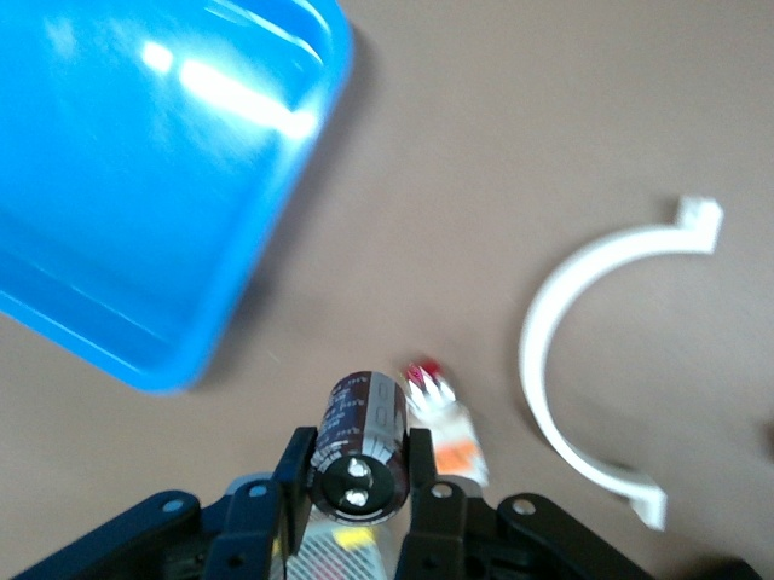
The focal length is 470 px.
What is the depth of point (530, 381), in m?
0.280
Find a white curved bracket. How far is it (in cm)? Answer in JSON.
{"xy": [694, 230], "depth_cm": 25.8}
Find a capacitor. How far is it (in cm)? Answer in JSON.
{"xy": [358, 474], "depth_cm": 13.3}
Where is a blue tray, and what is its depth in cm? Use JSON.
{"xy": [162, 121], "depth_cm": 29.8}
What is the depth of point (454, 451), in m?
0.282
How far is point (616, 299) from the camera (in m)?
0.287
